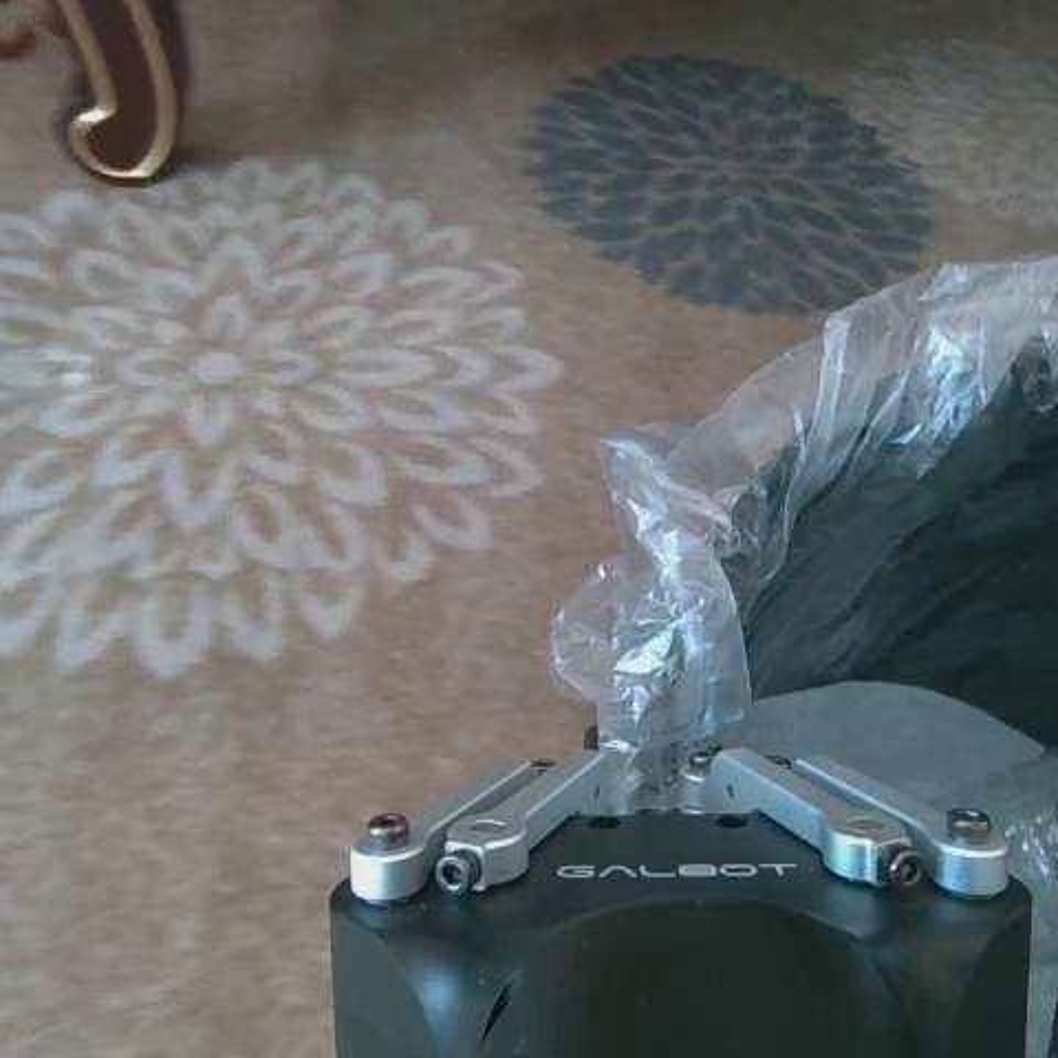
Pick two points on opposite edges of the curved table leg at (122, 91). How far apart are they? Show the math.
Physical span: about 7.6 cm
Edge pixels: (76, 91), (184, 91)
Span in pixels = 184 - 76 = 108 px
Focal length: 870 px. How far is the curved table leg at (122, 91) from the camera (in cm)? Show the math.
Distance from the camera = focal length * physical span / span in pixels = 870 * 7.6 / 108 = 61.2 cm
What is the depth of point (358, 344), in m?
0.60
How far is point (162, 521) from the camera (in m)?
0.51
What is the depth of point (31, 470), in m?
0.52
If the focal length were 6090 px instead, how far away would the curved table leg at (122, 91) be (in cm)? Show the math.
Distance from the camera = focal length * physical span / span in pixels = 6090 * 7.6 / 108 = 428.6 cm
